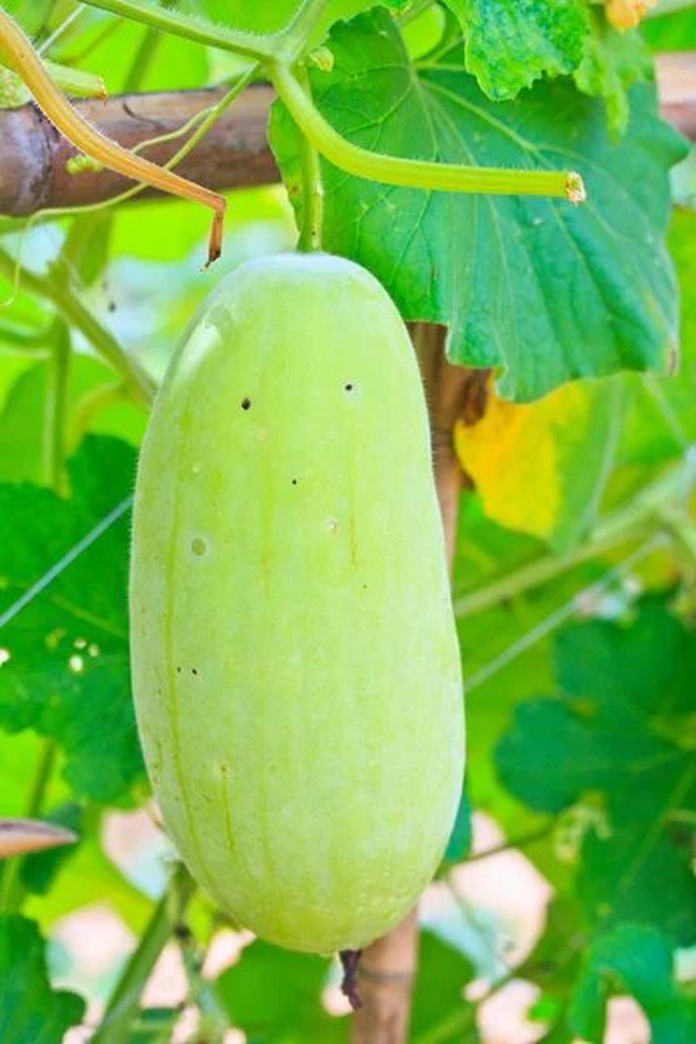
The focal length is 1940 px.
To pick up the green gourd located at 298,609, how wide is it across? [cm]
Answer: 11.5cm
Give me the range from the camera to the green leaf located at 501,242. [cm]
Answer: 80.6cm
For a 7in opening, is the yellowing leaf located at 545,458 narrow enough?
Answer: Yes
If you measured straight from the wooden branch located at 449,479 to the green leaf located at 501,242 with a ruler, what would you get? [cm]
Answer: 12.8cm
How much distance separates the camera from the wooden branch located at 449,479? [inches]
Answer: 35.0in
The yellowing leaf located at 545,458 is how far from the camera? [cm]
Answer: 99.3cm
